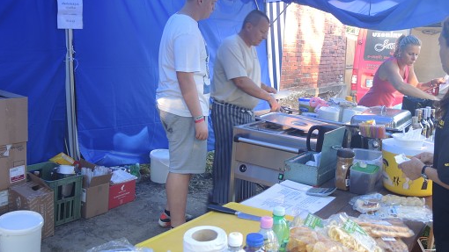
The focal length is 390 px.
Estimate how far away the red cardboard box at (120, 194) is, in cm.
369.9
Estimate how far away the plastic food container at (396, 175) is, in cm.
192.4
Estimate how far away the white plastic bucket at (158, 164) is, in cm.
428.5
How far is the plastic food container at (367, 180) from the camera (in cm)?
193.0
